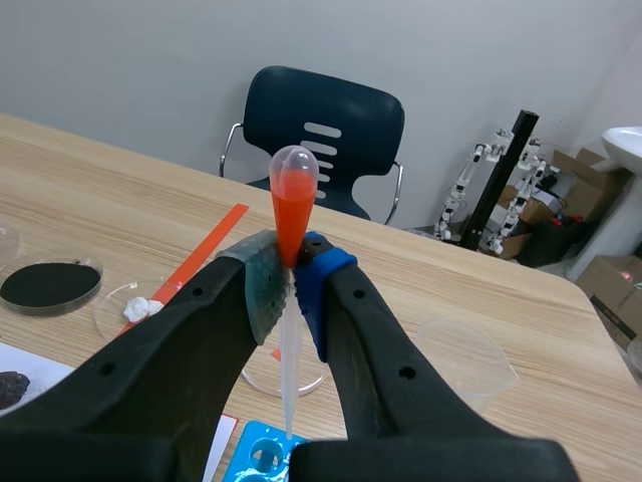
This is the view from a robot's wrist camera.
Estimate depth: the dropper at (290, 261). The depth is 12 cm.
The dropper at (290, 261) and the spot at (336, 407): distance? approx 26 cm
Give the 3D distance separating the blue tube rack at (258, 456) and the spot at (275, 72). Just about 95 cm.
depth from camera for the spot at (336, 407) It's roughly 34 cm from the lens.
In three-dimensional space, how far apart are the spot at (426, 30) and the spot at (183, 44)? It comes to 86 cm.
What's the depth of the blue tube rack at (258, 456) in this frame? 23 cm from the camera.
